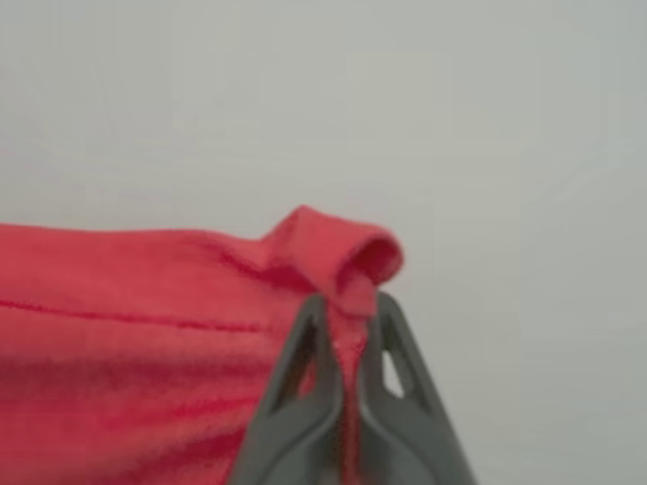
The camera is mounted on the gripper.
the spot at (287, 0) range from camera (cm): 41.5
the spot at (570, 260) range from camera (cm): 35.4
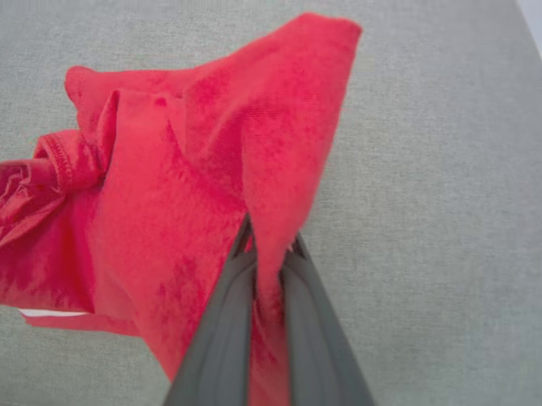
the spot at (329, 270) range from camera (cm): 19.0
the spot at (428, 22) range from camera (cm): 25.8
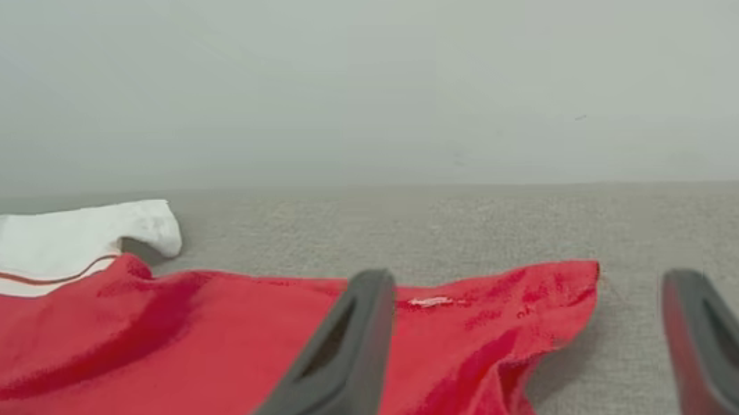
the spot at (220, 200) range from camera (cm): 47.5
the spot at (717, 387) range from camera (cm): 7.3
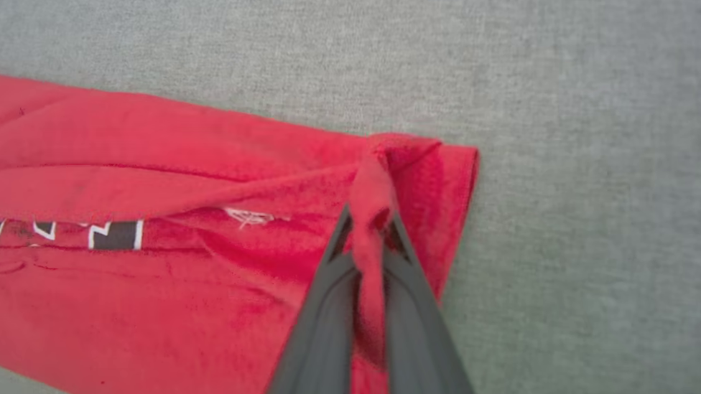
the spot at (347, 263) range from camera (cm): 8.0
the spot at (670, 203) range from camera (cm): 10.6
